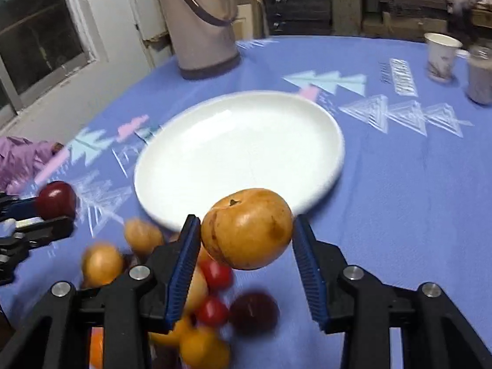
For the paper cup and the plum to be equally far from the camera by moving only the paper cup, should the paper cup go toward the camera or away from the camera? toward the camera
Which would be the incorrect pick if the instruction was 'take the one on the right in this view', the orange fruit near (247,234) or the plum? the plum
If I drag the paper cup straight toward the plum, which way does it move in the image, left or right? left
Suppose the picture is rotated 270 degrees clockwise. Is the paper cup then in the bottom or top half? top
